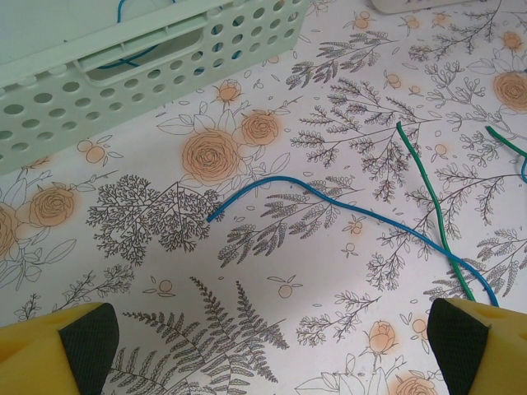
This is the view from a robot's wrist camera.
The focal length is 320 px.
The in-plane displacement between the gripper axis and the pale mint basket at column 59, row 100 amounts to one hundred fifteen millimetres left and forty-four millimetres up.
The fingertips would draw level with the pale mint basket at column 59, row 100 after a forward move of one hundred nine millimetres.
